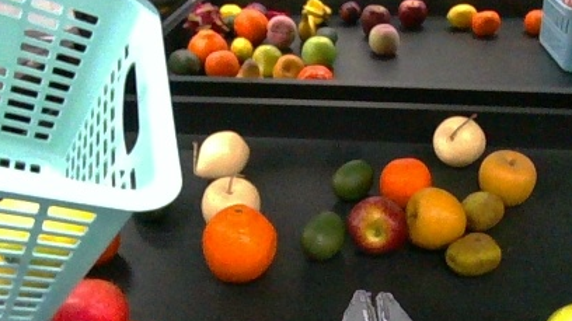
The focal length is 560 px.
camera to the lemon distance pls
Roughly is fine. about 1.8 m
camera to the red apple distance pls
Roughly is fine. about 0.8 m
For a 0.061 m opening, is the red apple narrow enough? no
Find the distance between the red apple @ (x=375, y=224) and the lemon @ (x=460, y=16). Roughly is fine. about 1.2 m
